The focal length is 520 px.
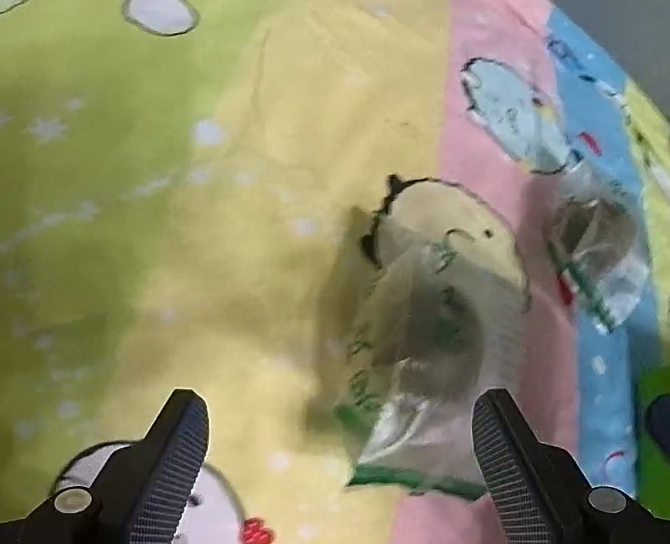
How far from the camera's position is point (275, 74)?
23.7 centimetres

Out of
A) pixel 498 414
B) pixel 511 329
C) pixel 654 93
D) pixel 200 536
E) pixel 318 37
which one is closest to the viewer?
pixel 498 414

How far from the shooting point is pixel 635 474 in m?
0.278

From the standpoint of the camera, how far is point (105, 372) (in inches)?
6.16

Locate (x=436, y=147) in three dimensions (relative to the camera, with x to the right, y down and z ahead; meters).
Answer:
(0.056, -0.069, 0.277)

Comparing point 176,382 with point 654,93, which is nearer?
point 176,382

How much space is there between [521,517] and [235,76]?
0.691 ft

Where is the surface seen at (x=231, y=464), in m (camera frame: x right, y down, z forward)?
(-0.036, 0.066, 0.168)

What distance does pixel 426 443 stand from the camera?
6.54 inches

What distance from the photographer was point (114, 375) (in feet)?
0.518

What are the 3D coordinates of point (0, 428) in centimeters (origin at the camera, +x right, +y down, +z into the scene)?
(-10.4, 4.9, 13.2)

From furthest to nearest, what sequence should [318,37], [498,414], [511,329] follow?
[318,37]
[511,329]
[498,414]

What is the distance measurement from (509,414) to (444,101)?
23.9 cm

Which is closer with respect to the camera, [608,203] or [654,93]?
[608,203]

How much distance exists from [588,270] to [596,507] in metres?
0.210

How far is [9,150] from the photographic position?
16.1 centimetres

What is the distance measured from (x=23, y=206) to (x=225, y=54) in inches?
4.69

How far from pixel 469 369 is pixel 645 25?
1.680ft

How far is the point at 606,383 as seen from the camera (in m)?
0.288

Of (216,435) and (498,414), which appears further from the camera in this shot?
(216,435)

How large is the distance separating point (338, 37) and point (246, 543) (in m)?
0.252

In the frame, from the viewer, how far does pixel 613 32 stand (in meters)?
0.472

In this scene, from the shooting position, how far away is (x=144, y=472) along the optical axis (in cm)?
8.3
